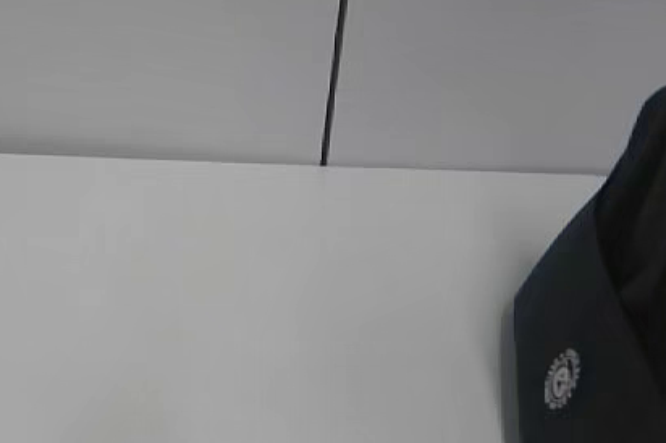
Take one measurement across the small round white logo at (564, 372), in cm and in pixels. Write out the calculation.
Physical size ≈ 3.2 cm
Edges: (548, 407), (574, 353)
Size in the image = √((574 − 548)² + (407 − 353)²) = 60 px
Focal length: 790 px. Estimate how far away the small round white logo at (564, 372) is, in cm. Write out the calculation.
Distance = focal length × physical size ÷ size in the image = 790 × 3.2 ÷ 60 = 42.1 cm
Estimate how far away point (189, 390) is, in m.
0.474
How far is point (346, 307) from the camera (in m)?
0.530
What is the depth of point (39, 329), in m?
0.503
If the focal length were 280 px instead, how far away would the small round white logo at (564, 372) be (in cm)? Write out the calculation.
Distance = focal length × physical size ÷ size in the image = 280 × 3.2 ÷ 60 = 14.9 cm
